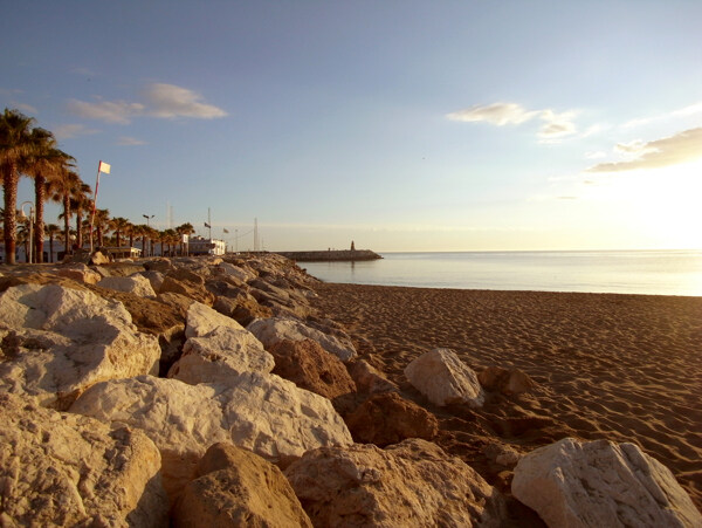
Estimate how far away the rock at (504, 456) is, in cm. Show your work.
Endpoints: (483, 446), (519, 459)
Physical size: about 31.2 cm
Size in the image = sqrt((519 - 483)^2 + (459 - 446)^2) = 38 px
Focal length: about 460 px
Distance = focal length * physical size / size in the image = 460 * 31.2 / 38 = 377.7 cm
